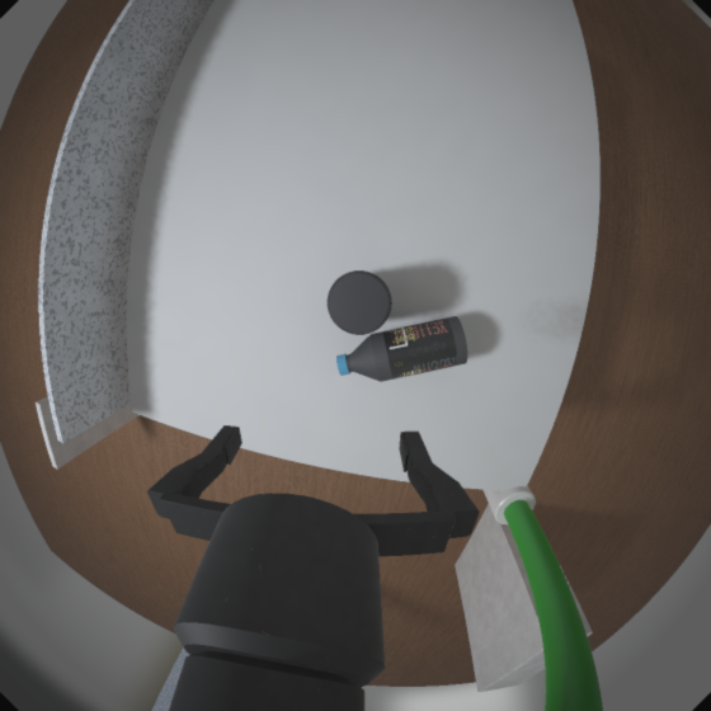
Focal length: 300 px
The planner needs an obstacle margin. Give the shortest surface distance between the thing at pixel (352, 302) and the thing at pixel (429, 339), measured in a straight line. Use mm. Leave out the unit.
12
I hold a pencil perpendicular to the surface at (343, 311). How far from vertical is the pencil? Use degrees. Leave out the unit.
0
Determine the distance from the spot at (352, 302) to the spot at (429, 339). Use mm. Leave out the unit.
117
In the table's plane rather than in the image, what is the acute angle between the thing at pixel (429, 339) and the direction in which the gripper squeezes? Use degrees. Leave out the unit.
14
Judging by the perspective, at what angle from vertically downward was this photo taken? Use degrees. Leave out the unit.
14
